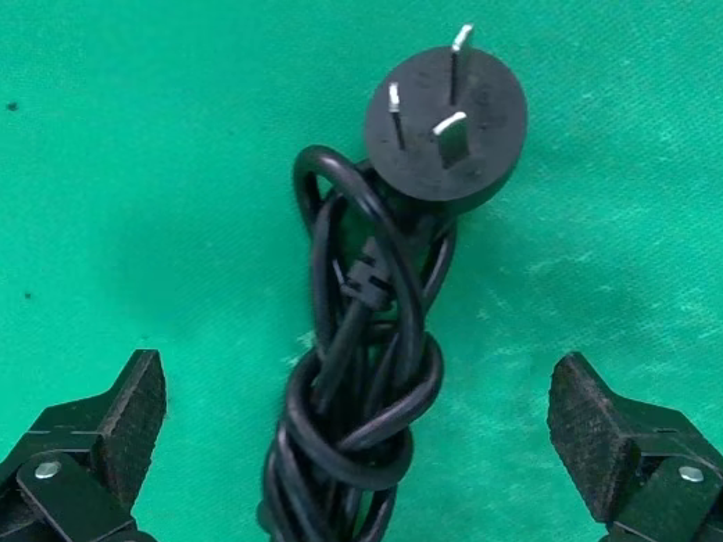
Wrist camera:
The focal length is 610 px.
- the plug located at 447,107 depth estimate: 136 millimeters
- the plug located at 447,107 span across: 37 millimeters
